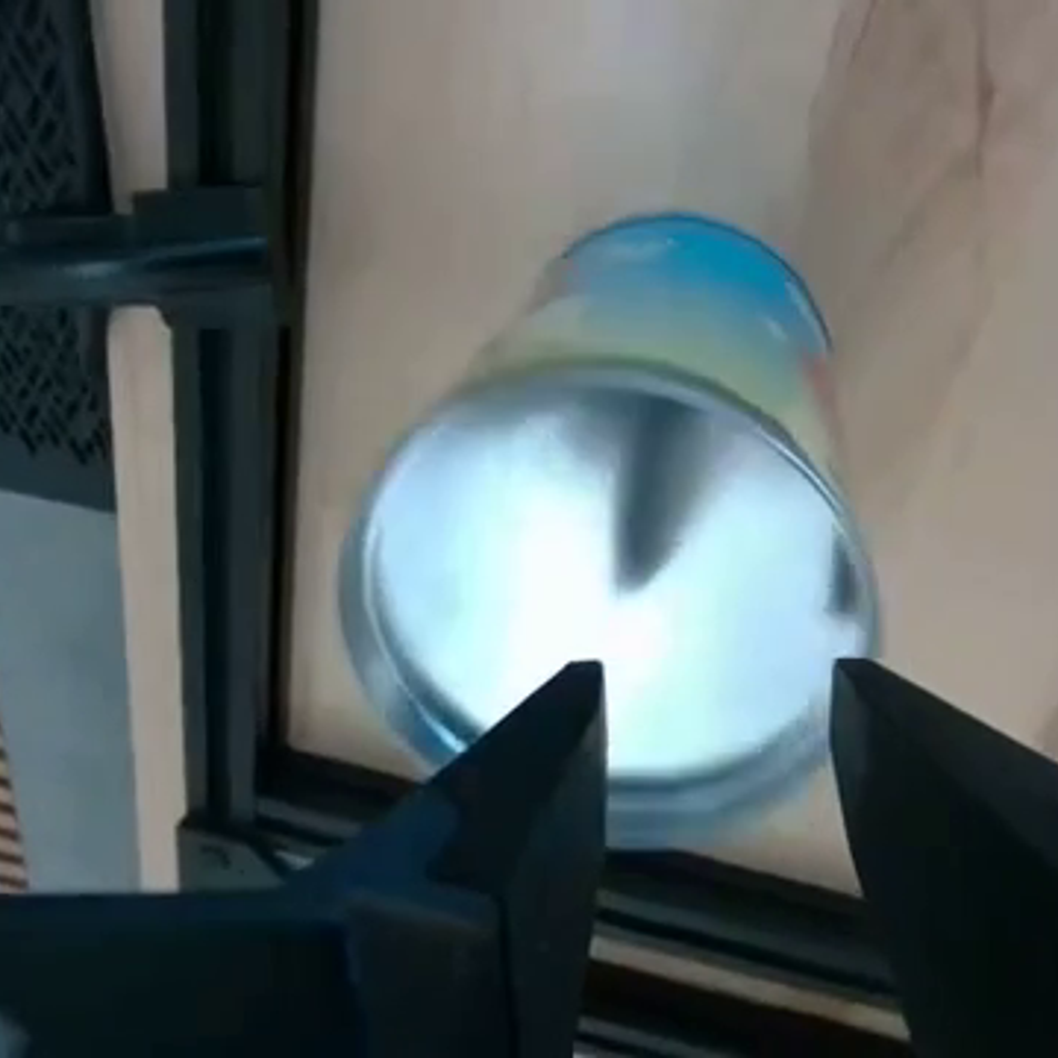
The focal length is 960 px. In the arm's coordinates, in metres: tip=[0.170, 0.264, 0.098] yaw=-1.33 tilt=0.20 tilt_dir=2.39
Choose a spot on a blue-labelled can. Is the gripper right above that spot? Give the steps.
Blue-labelled can: at (615, 589)
Spot straight below the gripper: (730, 627)
Error right in the picture ~ -0.016 m
Error up in the picture ~ 0.004 m
Picture right, in the arm's axes = (cos(yaw), sin(yaw)) = (cos(-1.33), sin(-1.33)) = (0.238, -0.971)
Picture up, in the arm's axes = (-sin(yaw), cos(yaw)) = (0.971, 0.238)
Move = error right * picture right + error up * picture up = -0.016 * (0.238, -0.971) + 0.004 * (0.971, 0.238) = (0.000, 0.016) m
Goal = tip + move = (0.170, 0.264) + (0.000, 0.016) = (0.170, 0.280) m
Length of the move = sqrt(0.000**2 + 0.016**2) = 0.016 m
Lined up (within 0.02 m)? 0.016 < 0.02, so yes
